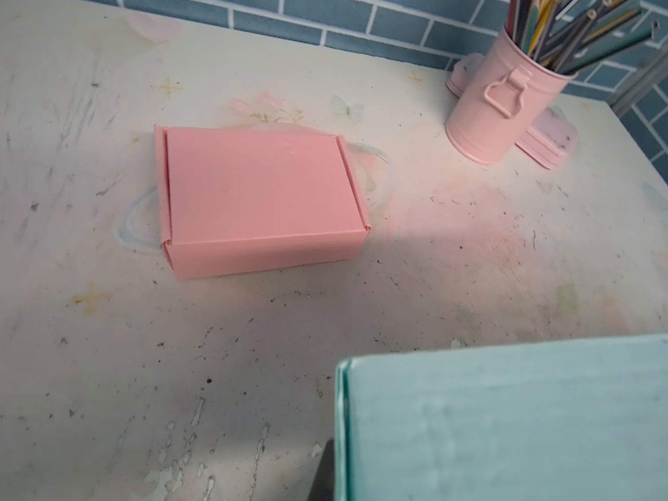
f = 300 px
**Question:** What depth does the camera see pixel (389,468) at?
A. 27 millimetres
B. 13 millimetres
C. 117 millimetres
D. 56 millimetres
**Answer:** D.

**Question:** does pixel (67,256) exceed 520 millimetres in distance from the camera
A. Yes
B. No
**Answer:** B.

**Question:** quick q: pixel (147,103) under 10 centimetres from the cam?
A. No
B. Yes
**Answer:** A.

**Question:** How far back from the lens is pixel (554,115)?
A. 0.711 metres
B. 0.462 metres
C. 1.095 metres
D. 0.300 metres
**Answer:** B.

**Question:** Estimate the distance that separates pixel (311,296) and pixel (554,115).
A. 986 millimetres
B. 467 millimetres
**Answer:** B.

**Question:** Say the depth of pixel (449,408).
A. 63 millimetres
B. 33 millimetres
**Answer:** A.

